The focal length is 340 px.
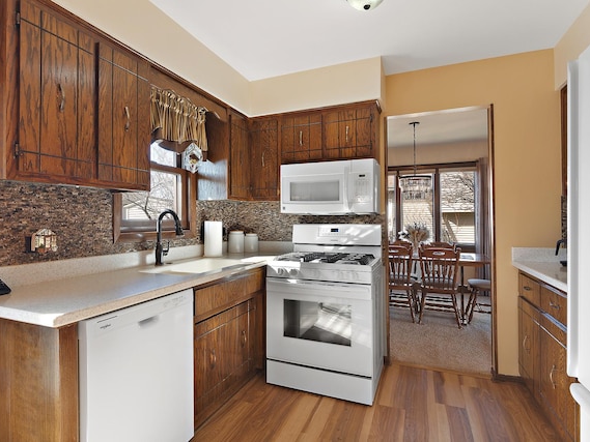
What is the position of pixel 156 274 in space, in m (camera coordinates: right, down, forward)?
(-0.80, 0.31, 1.91)

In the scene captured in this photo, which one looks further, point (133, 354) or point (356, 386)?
point (356, 386)

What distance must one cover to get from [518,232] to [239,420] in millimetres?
2406

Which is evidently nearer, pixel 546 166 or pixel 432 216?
pixel 546 166

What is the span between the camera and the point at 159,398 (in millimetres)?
1564

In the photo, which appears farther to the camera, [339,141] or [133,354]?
[339,141]

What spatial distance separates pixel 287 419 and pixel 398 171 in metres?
5.03

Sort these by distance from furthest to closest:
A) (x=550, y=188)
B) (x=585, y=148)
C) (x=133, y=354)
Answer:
(x=550, y=188) → (x=133, y=354) → (x=585, y=148)

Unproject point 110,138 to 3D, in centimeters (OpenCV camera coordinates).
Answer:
(-96, -43, 172)

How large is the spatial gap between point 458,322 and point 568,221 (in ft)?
11.4

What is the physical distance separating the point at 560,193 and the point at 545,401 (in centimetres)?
143

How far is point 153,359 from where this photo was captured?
1.54 m

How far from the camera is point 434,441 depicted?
6.27ft

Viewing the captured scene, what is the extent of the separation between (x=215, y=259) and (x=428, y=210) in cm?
452

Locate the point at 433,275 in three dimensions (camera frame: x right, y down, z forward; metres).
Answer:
(1.66, 0.66, 4.16)

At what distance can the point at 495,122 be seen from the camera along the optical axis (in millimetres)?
2713

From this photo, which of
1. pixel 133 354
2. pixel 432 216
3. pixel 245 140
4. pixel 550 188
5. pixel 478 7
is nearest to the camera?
pixel 133 354

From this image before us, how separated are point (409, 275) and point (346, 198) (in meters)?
1.89

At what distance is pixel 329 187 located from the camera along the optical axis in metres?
2.78

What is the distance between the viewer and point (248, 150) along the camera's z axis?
3.12 meters

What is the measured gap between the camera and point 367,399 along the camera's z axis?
7.42 feet

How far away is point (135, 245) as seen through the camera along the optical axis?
2.25m

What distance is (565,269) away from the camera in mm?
2183
